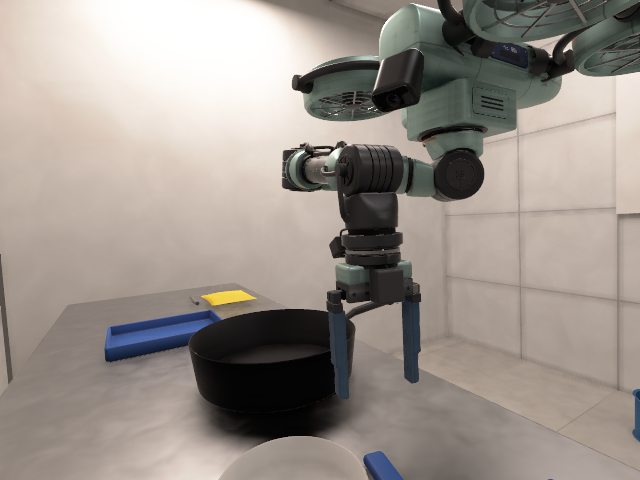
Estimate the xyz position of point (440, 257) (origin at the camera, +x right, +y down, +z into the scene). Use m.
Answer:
(1.218, 0.177, 3.443)

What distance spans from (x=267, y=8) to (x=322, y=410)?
108.53 inches

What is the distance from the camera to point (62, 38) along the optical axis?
74.00 inches

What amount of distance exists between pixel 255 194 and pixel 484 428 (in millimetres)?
2165

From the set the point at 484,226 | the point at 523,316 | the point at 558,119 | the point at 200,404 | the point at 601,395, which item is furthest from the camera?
the point at 484,226

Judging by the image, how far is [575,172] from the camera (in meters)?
2.449

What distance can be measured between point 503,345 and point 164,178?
119.97 inches

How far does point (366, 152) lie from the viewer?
35.9cm

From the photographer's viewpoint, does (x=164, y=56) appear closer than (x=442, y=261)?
Yes

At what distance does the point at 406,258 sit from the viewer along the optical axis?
3.209 m

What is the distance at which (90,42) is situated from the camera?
1.944 metres

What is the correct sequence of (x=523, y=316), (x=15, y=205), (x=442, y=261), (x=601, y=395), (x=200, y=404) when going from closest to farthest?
(x=200, y=404) < (x=15, y=205) < (x=601, y=395) < (x=523, y=316) < (x=442, y=261)

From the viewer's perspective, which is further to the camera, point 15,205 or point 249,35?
point 249,35

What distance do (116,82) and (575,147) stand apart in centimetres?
307.3

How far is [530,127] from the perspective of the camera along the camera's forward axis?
2.693 meters

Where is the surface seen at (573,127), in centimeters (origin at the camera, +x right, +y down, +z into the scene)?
(181.7, -80.6, 244.1)

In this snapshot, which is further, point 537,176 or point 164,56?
point 537,176

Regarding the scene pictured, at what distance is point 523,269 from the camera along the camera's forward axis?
9.243ft

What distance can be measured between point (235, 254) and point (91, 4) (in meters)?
1.671

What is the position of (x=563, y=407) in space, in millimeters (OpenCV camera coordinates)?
(1536, 1056, 2148)

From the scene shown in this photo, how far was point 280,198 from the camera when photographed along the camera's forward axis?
2553mm

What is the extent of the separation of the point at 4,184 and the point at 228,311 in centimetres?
151.1

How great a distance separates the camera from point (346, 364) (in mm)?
381
